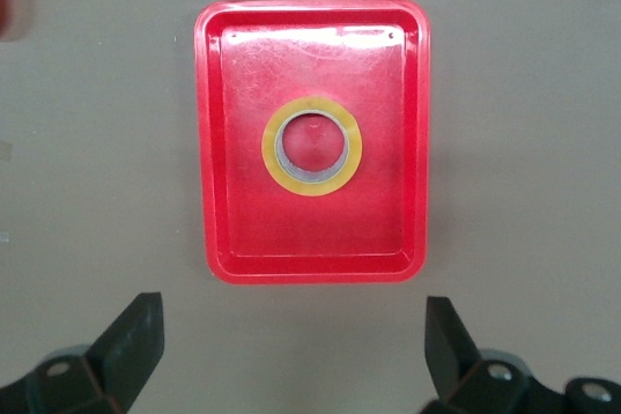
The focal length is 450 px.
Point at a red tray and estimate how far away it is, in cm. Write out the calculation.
Location: (313, 87)
Edge pixels: (311, 0), (315, 281)
Span in pixels = sqrt((315 - 311)^2 + (281 - 0)^2) = 281 px
Real span: about 33.0 cm
Distance = focal length * real span / span in pixels = 450 * 33.0 / 281 = 52.8 cm
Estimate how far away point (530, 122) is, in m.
0.546
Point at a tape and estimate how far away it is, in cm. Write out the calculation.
Location: (300, 182)
Edge pixels: (261, 146), (361, 146)
Span in pixels = 361 - 261 = 100 px
Real span: about 11.1 cm
Distance = focal length * real span / span in pixels = 450 * 11.1 / 100 = 50.0 cm
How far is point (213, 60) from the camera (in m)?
0.520
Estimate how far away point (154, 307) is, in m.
0.144
